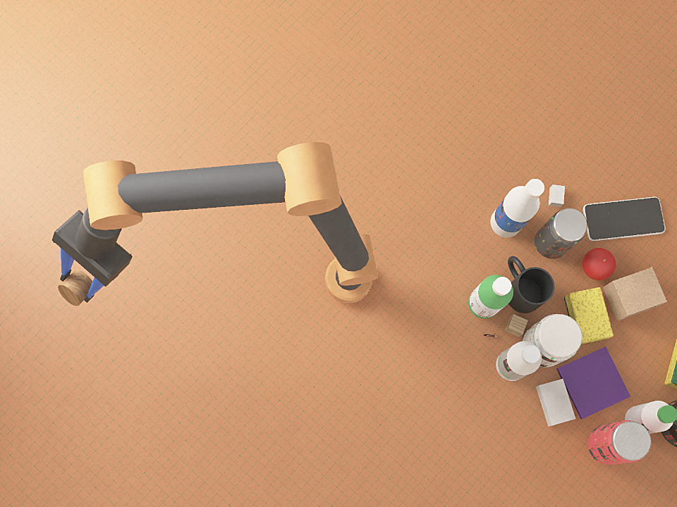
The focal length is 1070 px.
- Now find how far the bottle at x=653, y=415 is from the phone at x=624, y=219. In metres, please. Just the number.
= 0.39
- I'd like the distance from the camera to the spot at pixel x=127, y=236. In metres, please. Just the number.
= 1.96
- Is the phone at x=624, y=219 nearer than 4 m to the camera or not? Return a boolean.
= true
- At what distance from the camera does the spot at pixel x=571, y=98 appear in metres? Just the number.
= 2.07
